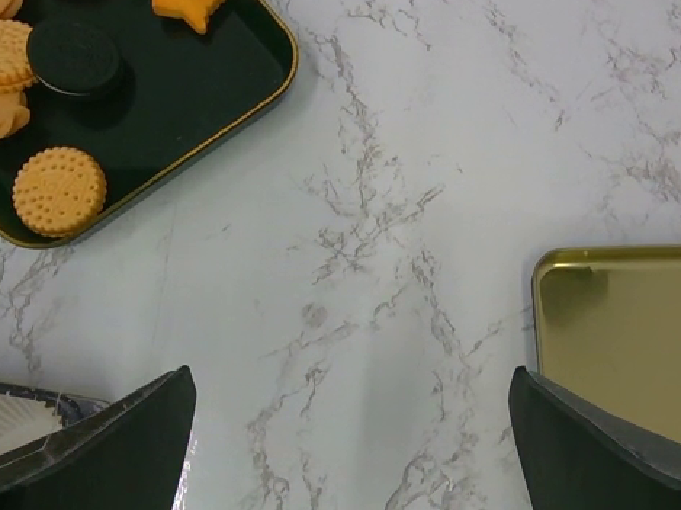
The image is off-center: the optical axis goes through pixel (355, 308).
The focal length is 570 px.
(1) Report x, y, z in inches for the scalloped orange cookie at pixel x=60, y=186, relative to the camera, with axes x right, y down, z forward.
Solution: (-6.0, -2.5, 11.5)
